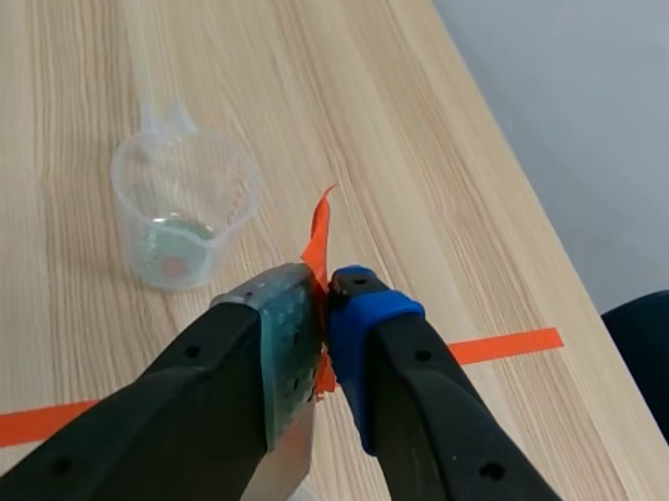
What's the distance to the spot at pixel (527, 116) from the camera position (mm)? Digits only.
984
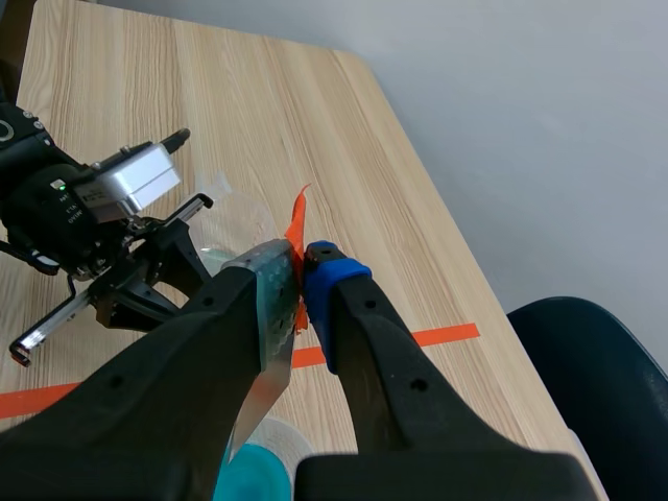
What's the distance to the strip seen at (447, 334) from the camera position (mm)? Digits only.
525
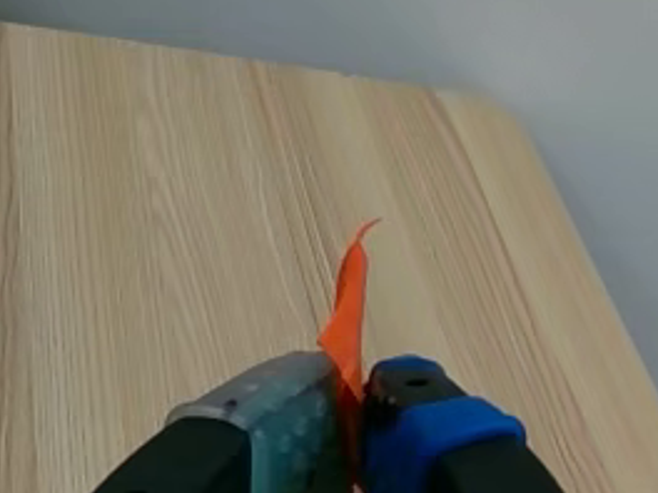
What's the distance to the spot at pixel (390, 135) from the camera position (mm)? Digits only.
745
